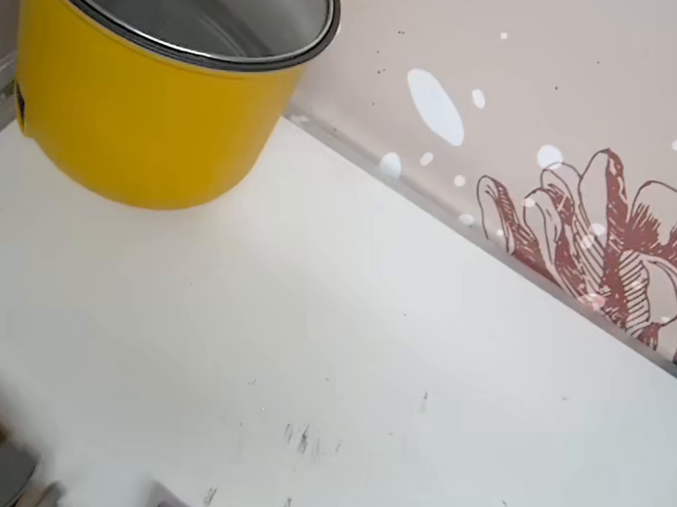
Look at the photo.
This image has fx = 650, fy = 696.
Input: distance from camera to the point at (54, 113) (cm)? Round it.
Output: Its depth is about 34cm.
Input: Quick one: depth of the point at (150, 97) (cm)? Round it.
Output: I'd estimate 31cm.
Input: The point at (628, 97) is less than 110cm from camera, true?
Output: Yes
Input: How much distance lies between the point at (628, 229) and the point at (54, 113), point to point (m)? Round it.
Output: 0.42m or so.
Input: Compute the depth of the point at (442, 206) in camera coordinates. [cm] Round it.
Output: 56cm or so.
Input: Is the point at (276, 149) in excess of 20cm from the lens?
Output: Yes
